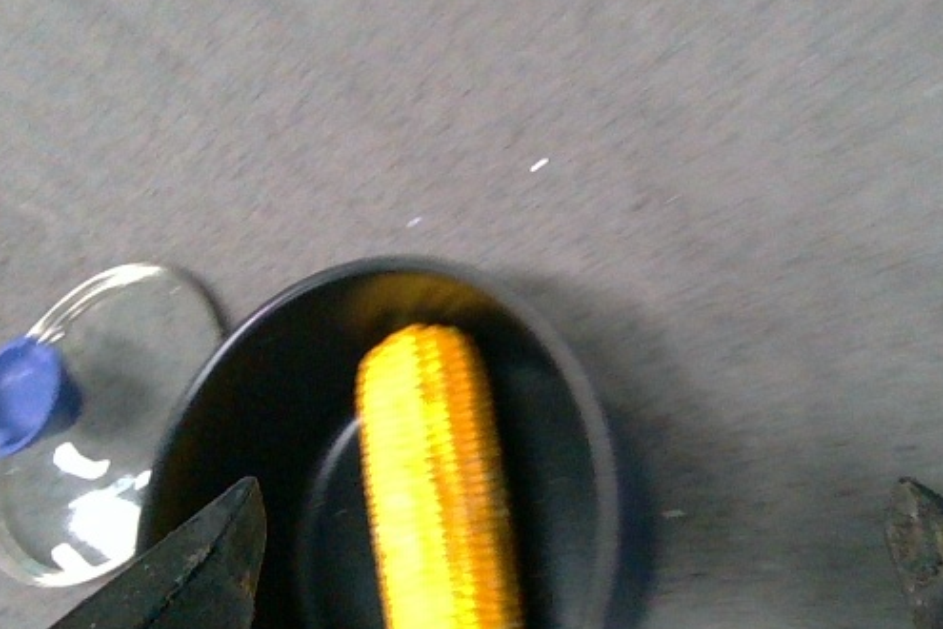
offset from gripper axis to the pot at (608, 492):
2.2 cm to the right / 7.2 cm down
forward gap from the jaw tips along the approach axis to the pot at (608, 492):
8.0 cm
